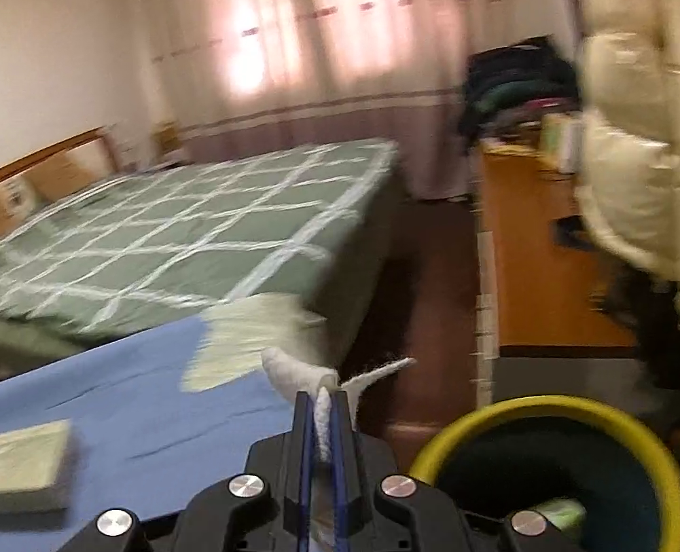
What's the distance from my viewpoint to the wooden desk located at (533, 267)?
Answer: About 2.6 feet from the camera.
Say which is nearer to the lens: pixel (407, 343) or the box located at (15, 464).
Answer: The nearer one is the box located at (15, 464).
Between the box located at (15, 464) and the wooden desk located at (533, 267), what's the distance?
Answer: It's about 2.9 feet.
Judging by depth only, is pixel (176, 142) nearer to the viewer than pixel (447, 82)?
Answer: no
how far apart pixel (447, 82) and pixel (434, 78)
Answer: My estimate is 0.3 feet.
